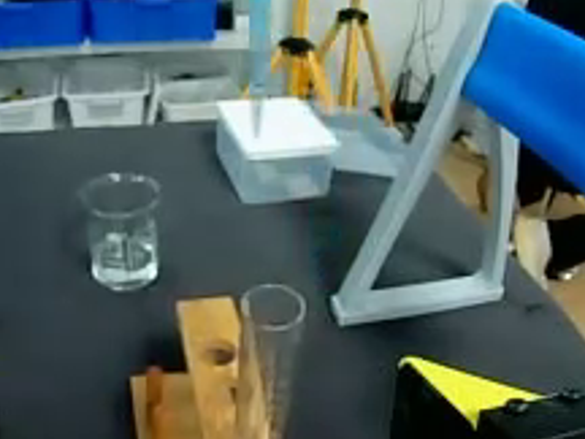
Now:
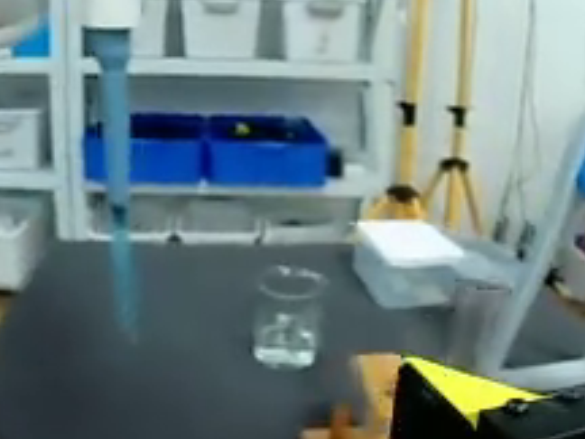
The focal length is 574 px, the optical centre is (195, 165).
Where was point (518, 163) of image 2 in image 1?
[422, 16]
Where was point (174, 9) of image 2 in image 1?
out of view
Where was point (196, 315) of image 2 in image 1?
[37, 223]
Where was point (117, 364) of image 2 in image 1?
out of view
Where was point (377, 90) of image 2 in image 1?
out of view
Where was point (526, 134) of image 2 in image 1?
out of view
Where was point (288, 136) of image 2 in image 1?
out of view
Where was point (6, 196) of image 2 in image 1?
out of view
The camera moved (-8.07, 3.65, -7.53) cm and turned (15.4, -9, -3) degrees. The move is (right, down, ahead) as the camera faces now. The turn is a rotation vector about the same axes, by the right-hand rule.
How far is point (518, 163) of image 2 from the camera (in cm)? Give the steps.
Match in image 1: (422, 16)
Lens distortion: too large to triangulate
Estimated depth ~ 250.5 cm
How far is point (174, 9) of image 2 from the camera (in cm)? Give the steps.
Match in image 1: out of view, so can't triangulate
Estimated depth ~ 198.9 cm
